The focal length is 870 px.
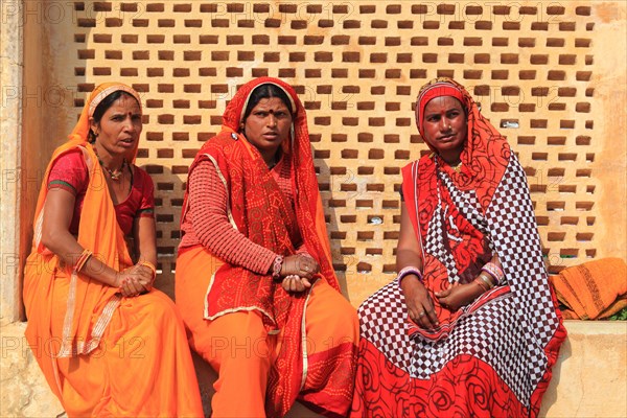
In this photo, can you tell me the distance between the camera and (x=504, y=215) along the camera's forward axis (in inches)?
162

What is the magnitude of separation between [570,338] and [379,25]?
201 centimetres

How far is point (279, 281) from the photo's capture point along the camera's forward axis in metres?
4.12

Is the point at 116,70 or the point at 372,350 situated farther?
the point at 116,70

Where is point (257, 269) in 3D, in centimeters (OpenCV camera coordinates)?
(-26, 28, 402)

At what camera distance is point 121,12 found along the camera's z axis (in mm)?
4871

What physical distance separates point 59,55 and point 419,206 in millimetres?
2195

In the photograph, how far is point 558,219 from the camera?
16.1 ft

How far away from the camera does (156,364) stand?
12.3 ft

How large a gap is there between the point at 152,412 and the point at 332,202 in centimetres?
172

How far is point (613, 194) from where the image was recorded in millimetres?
4898

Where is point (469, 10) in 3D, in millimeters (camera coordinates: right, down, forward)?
(890, -1128, 4938)

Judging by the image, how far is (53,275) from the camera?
403 centimetres

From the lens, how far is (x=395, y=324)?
4031 millimetres

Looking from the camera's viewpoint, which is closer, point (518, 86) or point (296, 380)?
point (296, 380)

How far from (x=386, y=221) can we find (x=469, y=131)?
0.90 m

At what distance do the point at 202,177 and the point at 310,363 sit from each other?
3.37ft

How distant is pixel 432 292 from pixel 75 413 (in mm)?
1726

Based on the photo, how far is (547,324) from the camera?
159 inches

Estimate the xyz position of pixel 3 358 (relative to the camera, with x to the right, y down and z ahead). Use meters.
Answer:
(-1.49, 0.72, 4.18)

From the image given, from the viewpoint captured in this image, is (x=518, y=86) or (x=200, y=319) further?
(x=518, y=86)
